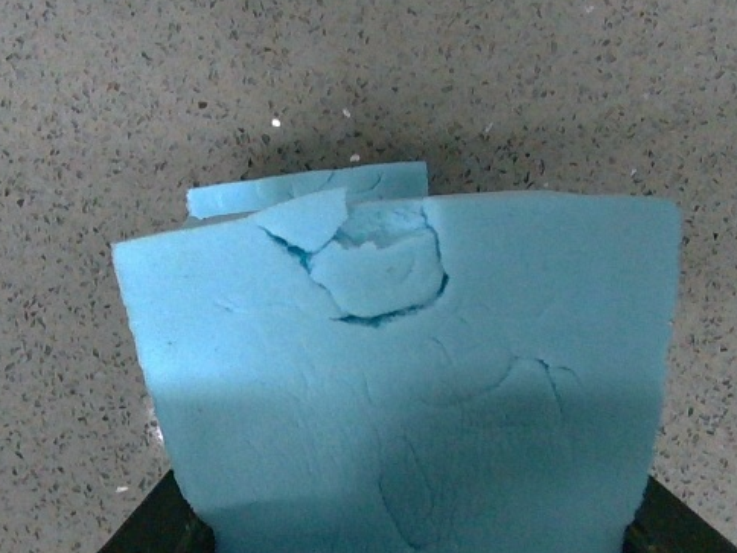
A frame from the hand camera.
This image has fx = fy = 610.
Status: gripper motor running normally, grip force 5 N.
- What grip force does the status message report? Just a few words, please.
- 5 N
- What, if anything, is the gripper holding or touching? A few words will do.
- A cracked, light blue foam-like piece
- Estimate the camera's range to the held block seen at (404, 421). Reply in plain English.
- Along the camera's viewing axis, the held block seen at (404, 421) is 6.7 centimetres out.
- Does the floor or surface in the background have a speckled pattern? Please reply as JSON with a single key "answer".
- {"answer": "yes"}
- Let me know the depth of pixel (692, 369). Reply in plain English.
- The z-distance from the camera to pixel (692, 369) is 21.2 centimetres.
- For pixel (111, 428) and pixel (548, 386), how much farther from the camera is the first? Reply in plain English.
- The depth of pixel (111, 428) exceeds that of pixel (548, 386) by 13.4 centimetres.
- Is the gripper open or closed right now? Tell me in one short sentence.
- The gripper is open wide around an object.
